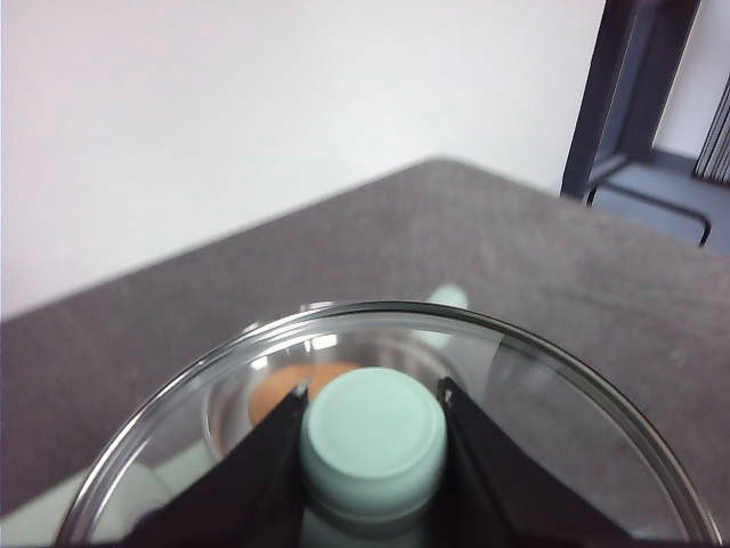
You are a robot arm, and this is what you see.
Q: Which vertical edge of the frame is the closest one to the lid near column 568, row 419, right or left?
(A) left
(B) right
A: (B)
Q: In a mirror-image copy of the picture, is the mint-green knob near column 373, row 427 farther left than the lid near column 568, row 419?
(A) yes
(B) no
A: (B)
